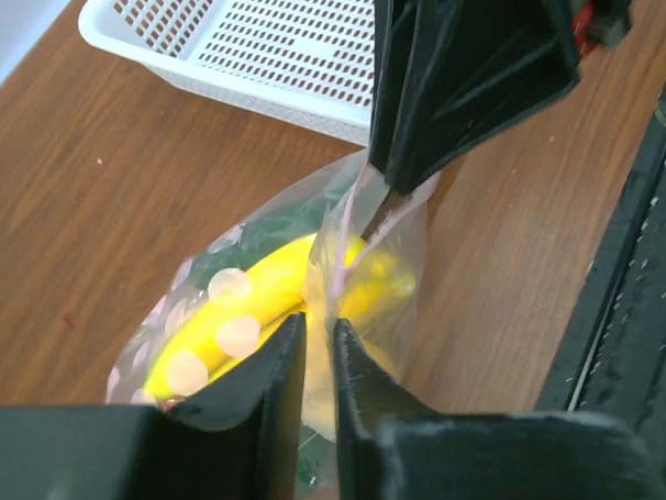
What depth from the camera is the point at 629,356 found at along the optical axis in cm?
31.8

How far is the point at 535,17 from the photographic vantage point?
0.14 metres

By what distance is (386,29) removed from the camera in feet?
0.52

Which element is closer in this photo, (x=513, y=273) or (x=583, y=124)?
(x=513, y=273)

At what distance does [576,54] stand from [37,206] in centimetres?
52.2

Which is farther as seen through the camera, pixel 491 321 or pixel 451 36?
pixel 491 321

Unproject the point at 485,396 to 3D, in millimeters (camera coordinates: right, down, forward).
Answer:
(119, 114, 329)

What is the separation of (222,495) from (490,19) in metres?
0.15

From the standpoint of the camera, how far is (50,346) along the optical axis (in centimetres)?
41.2

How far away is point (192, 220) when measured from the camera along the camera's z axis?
0.43 m

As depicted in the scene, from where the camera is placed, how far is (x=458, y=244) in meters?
0.37

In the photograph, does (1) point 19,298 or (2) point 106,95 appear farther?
(2) point 106,95

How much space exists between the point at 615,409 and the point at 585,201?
17.0 centimetres

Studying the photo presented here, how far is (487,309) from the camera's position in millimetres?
351

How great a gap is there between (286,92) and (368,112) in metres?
0.07

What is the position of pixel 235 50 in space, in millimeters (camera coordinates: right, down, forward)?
(-110, -227, 489)

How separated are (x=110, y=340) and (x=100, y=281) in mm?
62

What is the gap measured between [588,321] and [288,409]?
0.32 m

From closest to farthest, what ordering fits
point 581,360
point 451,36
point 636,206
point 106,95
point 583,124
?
point 451,36, point 581,360, point 636,206, point 583,124, point 106,95

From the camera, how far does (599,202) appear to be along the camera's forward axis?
363mm

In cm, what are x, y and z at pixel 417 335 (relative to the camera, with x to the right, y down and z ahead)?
(7.0, 7.1, 35.4)

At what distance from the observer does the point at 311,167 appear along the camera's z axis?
42.5cm

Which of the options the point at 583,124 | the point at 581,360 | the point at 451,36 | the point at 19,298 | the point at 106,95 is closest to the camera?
the point at 451,36
